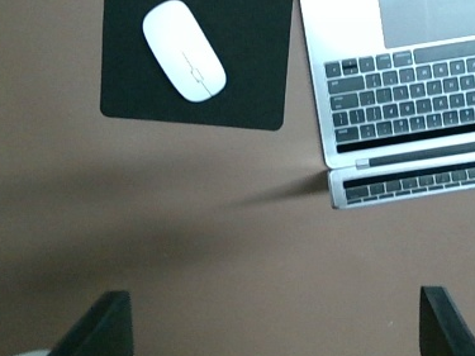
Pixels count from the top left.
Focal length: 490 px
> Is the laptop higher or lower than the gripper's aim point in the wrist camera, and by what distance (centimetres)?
8.7 centimeters up
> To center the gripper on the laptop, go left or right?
Right
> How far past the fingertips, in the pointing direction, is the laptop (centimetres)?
38.8 centimeters
